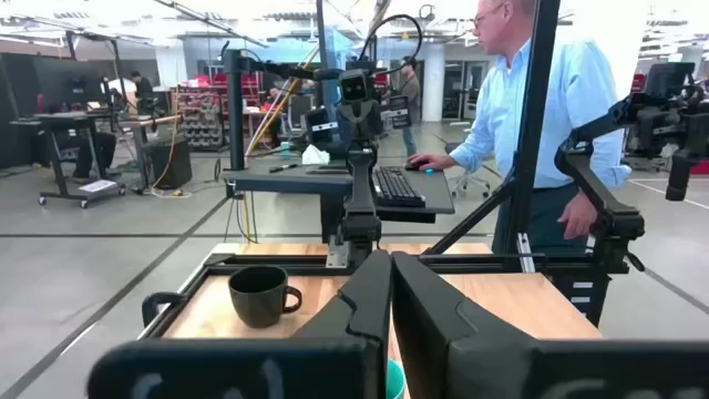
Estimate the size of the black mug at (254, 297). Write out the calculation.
Actual size ≈ 10.6 cm
Opposite edges: (236, 310), (287, 277)
Apparent size = sqrt((287 - 236)^2 + (310 - 277)^2) = 61 px
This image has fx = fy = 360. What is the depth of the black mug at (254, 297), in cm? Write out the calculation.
Distance = focal length * actual size / apparent size = 360 * 10.6 / 61 = 62.6 cm
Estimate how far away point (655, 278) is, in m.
2.103
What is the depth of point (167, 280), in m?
2.169
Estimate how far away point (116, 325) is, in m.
1.816
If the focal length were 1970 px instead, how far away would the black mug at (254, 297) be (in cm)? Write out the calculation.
Distance = focal length * actual size / apparent size = 1970 * 10.6 / 61 = 342.3 cm
